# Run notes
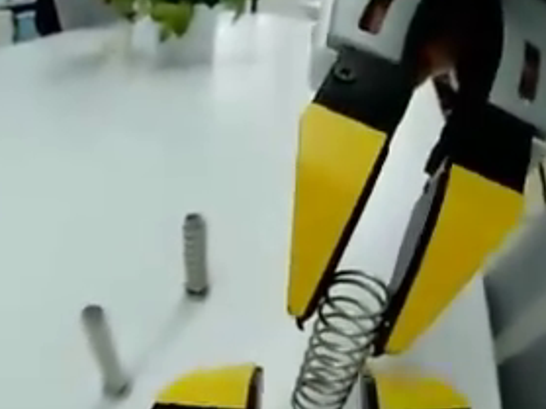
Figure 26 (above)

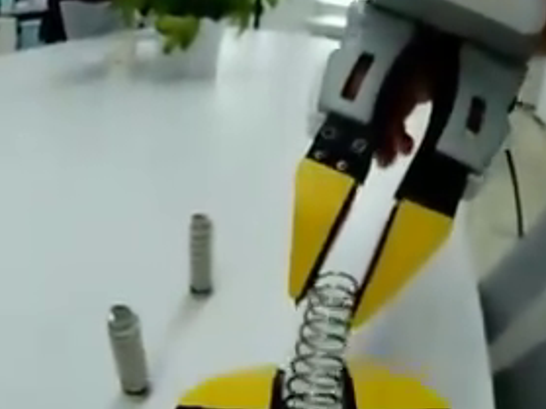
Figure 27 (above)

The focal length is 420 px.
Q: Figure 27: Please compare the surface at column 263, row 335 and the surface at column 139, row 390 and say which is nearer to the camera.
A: surface at column 139, row 390
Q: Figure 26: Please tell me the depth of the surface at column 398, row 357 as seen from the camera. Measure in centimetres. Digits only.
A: 22.4
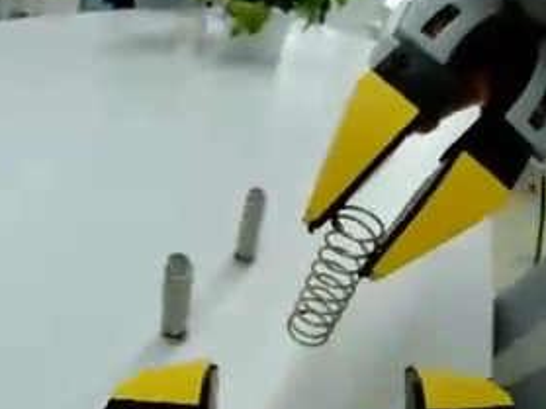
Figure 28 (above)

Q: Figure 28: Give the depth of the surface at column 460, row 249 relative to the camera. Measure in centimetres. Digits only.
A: 36.9
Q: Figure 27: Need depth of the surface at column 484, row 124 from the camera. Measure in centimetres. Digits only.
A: 14.6
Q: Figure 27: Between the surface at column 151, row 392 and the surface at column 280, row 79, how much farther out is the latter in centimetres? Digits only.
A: 70.0
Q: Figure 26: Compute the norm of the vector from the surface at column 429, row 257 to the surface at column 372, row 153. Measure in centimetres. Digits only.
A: 2.7
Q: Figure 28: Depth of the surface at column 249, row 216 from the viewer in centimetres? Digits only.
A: 28.0
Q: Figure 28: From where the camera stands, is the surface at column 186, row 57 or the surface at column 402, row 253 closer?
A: surface at column 402, row 253
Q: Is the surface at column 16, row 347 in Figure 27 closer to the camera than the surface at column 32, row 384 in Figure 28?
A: no
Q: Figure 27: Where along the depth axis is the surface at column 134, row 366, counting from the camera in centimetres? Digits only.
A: 18.3
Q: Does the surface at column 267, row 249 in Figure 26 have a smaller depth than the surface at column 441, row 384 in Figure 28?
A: no
